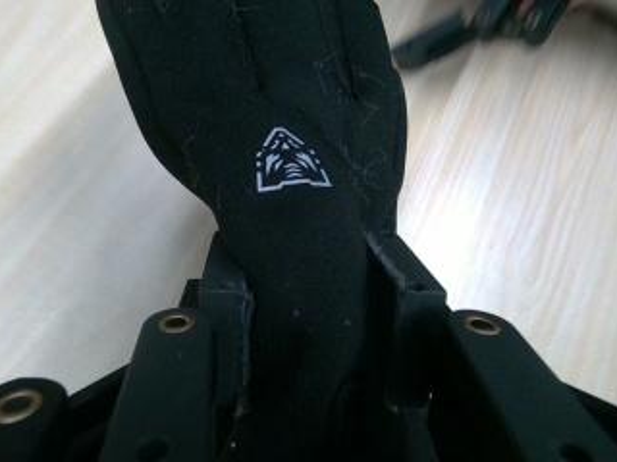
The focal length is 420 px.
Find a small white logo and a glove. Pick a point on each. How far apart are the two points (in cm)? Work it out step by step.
Small white logo: at (290, 168), depth: about 8.7 cm
Glove: at (261, 83), depth: about 9.6 cm
Offset across the image: about 2.2 cm
Depth offset = 9.6 - 8.7 = 0.9 cm
Straight-line distance = sqrt(offset across the image^2 + depth offset^2) = sqrt(2.2^2 + 0.9^2) = 2.4 cm
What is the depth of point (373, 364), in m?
0.09
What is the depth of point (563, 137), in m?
0.25
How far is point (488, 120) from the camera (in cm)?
24.7
